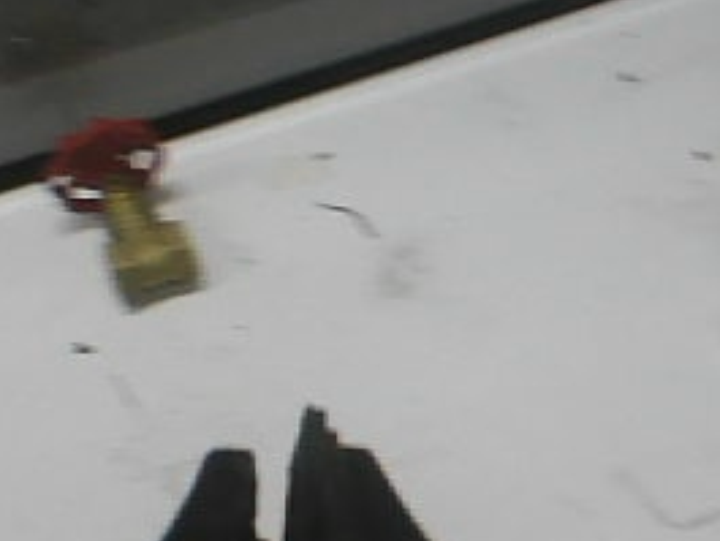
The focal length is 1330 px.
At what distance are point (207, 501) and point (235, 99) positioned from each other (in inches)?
19.92

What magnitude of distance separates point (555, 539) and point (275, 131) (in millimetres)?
248

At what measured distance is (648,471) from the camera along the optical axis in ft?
1.444

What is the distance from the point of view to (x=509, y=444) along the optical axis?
0.453 m

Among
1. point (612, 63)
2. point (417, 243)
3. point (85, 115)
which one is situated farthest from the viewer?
point (612, 63)

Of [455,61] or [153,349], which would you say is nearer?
[153,349]

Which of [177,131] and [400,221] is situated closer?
[400,221]

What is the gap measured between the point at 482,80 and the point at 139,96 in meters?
0.158

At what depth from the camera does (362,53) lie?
62.1 cm

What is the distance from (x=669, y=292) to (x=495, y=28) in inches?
7.67

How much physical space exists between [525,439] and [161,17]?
0.241 meters

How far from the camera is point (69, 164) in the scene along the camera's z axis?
531 millimetres

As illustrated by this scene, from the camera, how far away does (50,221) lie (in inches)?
22.04

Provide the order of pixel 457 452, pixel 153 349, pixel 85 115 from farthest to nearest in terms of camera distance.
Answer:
1. pixel 85 115
2. pixel 153 349
3. pixel 457 452

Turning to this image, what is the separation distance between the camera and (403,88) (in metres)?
0.615

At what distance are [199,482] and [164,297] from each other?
1.325 ft

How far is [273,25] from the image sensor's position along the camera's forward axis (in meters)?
0.588

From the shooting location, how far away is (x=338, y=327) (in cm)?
50.1

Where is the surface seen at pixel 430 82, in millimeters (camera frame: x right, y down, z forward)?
(33, -87, 617)

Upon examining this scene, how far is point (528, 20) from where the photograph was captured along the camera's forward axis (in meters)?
0.650

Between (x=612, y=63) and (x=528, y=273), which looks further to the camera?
(x=612, y=63)

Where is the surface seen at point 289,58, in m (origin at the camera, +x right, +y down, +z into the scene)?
(-0.032, -0.097, 0.605)

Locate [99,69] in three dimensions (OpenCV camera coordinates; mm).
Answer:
(-112, -87, 567)
